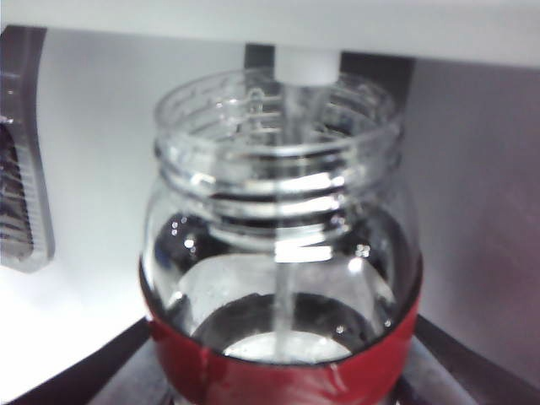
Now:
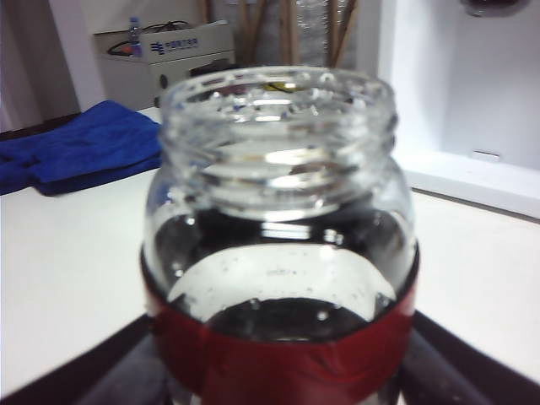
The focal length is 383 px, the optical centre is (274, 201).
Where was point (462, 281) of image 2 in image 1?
out of view
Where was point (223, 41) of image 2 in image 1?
out of view
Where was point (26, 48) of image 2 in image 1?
out of view
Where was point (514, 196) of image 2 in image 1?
out of view
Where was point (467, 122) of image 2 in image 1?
[105, 331]
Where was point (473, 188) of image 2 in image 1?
out of view
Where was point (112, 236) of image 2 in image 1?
out of view
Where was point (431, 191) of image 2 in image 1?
out of view
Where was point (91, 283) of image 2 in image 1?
out of view
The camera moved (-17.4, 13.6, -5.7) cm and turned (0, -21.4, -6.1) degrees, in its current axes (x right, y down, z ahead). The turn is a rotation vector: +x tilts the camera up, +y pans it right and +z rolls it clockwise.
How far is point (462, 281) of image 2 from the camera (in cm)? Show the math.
Match in image 1: out of view, so can't triangulate
Depth ≈ 21.8 cm
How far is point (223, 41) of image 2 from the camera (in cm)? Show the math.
Match in image 1: out of view, so can't triangulate
Depth ≈ 188.5 cm
